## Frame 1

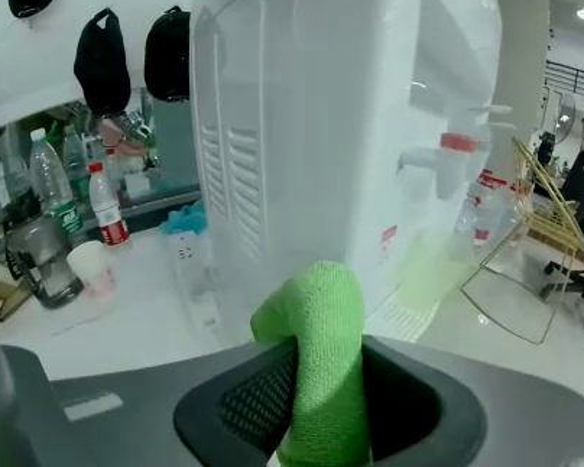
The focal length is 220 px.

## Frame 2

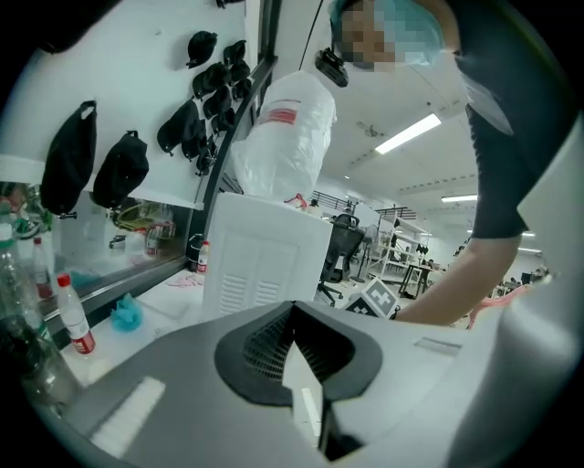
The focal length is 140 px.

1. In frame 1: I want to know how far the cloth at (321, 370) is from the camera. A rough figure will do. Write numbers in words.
Nine centimetres.
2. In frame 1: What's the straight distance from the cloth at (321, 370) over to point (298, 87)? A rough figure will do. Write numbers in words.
Thirteen centimetres.
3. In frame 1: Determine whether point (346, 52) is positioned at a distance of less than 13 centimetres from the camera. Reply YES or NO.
YES.
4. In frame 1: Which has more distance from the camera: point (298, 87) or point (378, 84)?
Point (298, 87).
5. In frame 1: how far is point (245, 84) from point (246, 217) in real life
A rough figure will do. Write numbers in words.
Ten centimetres.
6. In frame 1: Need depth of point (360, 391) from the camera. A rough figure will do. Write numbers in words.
Nine centimetres.
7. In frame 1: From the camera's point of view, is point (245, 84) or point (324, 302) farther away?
Point (245, 84).
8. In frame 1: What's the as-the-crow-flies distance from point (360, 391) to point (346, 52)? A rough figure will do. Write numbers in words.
Fifteen centimetres.
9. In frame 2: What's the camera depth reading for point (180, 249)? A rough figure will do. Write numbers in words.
Eighty-one centimetres.
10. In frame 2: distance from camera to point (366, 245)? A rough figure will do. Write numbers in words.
Three hundred twenty-two centimetres.
